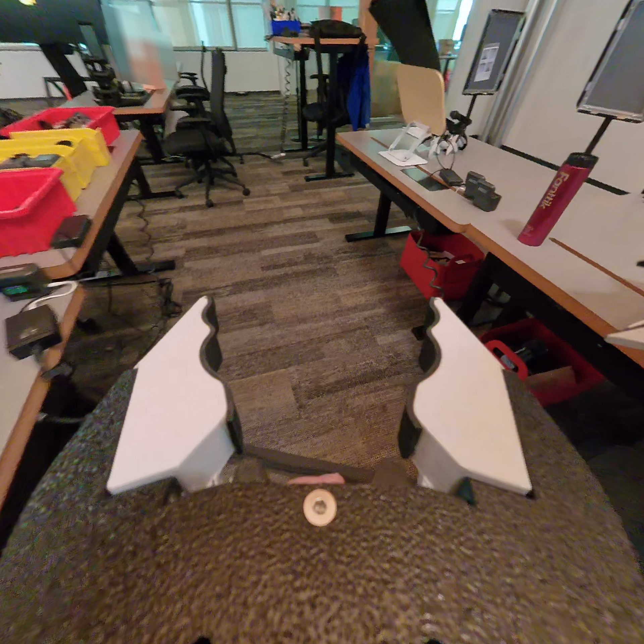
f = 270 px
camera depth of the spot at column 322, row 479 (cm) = 88
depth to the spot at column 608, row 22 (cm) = 257
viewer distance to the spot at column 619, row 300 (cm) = 61
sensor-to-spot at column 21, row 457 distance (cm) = 44
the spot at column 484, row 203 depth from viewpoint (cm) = 94
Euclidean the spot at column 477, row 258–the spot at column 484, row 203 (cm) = 76
